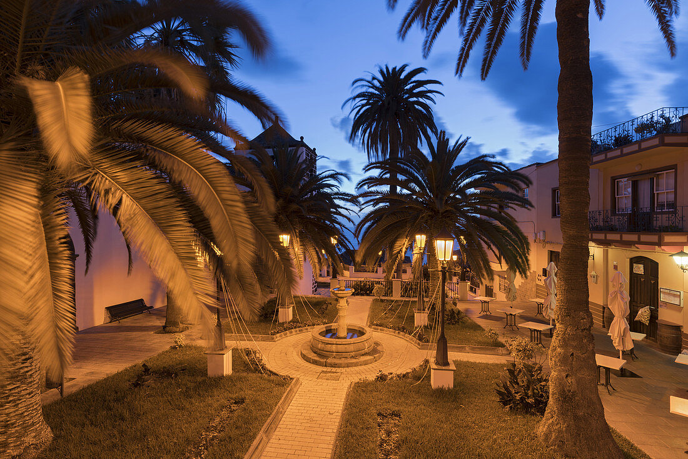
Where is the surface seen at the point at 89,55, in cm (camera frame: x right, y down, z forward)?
(-306, -210, 395)

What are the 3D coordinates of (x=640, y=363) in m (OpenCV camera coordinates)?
(9.19, 4.13, 10.15)

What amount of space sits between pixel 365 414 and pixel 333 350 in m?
3.70

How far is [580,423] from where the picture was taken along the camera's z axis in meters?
5.36

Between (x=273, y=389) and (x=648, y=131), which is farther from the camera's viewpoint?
(x=648, y=131)

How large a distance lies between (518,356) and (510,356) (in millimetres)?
2584

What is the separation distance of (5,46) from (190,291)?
3.85m

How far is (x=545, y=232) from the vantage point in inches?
798

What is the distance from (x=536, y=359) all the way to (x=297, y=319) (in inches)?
368

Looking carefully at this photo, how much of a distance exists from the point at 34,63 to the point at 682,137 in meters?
16.8

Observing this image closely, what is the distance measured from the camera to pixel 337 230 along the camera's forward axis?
15000 mm

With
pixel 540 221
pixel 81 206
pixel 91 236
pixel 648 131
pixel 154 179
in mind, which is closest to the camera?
pixel 154 179

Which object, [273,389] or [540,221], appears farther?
[540,221]

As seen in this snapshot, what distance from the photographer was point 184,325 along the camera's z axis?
526 inches

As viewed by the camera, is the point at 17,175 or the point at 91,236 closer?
the point at 17,175

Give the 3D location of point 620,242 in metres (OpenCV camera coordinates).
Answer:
(10.99, 0.54, 13.05)

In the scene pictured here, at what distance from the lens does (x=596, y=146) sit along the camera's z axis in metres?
15.8

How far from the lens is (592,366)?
5441 mm

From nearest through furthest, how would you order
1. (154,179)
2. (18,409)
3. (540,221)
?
(154,179), (18,409), (540,221)

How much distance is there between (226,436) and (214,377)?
2.84m

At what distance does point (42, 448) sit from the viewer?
542 cm

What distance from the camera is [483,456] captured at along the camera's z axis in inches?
214

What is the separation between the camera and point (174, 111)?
5715 millimetres
